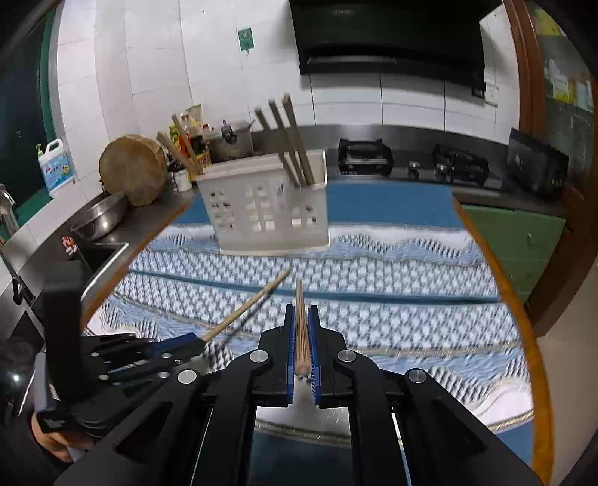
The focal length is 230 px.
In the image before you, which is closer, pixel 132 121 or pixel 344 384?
pixel 344 384

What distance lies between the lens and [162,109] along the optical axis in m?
0.78

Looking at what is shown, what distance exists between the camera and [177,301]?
311 millimetres

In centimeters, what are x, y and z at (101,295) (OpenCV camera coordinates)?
(-41.2, 8.5, 34.7)

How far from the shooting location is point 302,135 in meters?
1.02

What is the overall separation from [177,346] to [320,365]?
0.534ft

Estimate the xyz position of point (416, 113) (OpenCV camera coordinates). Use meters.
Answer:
(0.565, -0.673, 0.841)

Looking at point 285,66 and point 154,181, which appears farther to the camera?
point 285,66

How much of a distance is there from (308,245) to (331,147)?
2.756 ft

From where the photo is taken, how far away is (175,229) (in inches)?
19.50

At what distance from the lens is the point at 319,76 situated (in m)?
0.83

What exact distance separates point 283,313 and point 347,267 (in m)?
0.11

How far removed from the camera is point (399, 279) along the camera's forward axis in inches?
11.35

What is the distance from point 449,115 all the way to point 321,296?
113.6 centimetres

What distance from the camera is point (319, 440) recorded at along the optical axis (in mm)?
155

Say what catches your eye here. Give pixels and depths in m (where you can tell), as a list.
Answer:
- round chopping block (131,168): 0.659 m
- basket (265,209): 0.323 m
- metal bowl (101,217): 0.575 m
- gas stove (411,165): 0.660 m
- sink (101,254): 0.507 m
- round table (523,337)

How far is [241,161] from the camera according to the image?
13.50 inches

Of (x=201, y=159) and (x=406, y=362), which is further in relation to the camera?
(x=201, y=159)
